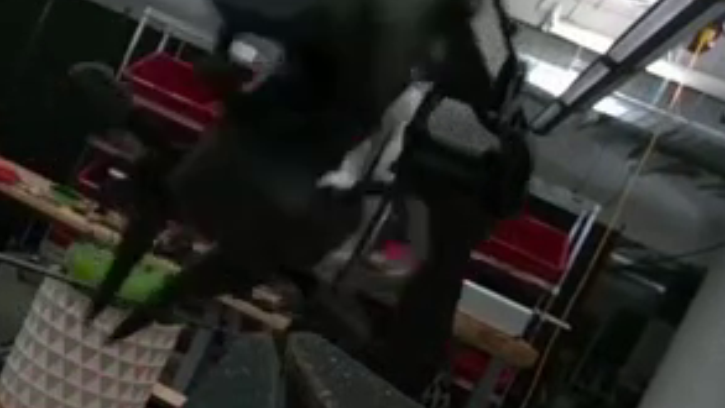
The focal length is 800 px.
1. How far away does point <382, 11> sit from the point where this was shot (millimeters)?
About 304 millimeters.
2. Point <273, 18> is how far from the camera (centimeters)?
About 29.5 centimeters.
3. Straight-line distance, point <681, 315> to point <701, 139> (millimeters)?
About 906 millimeters.
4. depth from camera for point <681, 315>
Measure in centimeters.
About 442.1 centimeters.
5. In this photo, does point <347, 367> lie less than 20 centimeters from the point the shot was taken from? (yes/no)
Yes.
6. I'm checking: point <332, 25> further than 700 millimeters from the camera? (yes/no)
No.
